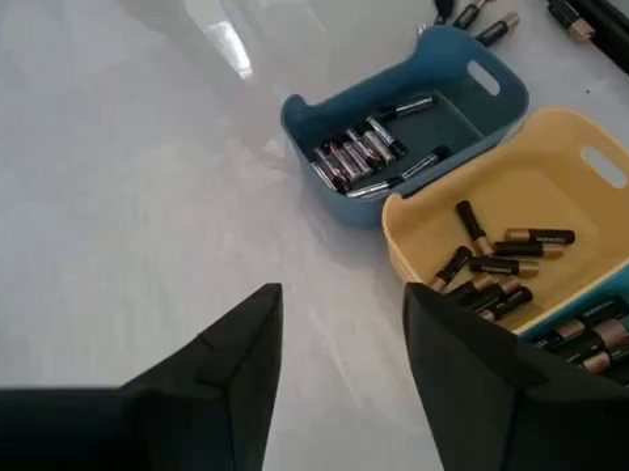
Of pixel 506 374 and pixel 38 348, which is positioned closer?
pixel 506 374

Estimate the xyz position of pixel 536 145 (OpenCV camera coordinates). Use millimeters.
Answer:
(157, -63, 301)

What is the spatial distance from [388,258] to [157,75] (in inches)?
11.09

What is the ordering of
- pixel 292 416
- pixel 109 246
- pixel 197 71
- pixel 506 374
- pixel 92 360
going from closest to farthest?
1. pixel 506 374
2. pixel 292 416
3. pixel 92 360
4. pixel 109 246
5. pixel 197 71

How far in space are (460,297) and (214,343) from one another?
0.239 meters

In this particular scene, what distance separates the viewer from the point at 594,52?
368 mm

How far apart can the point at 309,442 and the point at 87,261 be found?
0.698 feet

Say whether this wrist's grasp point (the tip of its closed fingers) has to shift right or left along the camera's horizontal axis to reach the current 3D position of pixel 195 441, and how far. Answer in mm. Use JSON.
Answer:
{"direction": "left", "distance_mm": 22}

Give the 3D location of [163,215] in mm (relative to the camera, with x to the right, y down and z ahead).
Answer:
(-120, -16, 334)

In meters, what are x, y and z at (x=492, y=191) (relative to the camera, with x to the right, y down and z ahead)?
(0.131, -0.032, 0.314)

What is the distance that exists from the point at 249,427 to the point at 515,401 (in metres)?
0.042

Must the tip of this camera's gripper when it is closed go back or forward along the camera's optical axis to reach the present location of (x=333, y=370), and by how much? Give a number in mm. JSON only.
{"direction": "forward", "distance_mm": 165}

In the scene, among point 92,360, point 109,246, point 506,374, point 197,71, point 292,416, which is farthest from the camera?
point 197,71

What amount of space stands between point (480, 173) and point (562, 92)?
0.401 feet

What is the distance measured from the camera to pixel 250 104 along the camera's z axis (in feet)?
1.234

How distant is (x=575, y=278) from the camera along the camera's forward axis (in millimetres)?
284

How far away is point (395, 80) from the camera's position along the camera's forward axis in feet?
1.105

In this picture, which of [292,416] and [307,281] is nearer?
[292,416]

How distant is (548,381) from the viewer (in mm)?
59

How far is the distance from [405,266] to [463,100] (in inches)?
6.36

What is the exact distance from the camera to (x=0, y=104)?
0.403 meters

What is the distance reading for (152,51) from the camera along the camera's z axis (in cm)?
41.5

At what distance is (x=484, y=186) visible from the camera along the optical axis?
31.6cm

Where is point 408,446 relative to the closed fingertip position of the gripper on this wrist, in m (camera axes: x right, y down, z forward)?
(0.047, 0.108, 0.143)

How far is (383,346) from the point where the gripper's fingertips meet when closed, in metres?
0.181

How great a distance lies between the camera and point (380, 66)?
1.258 ft

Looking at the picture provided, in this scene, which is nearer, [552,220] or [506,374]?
[506,374]
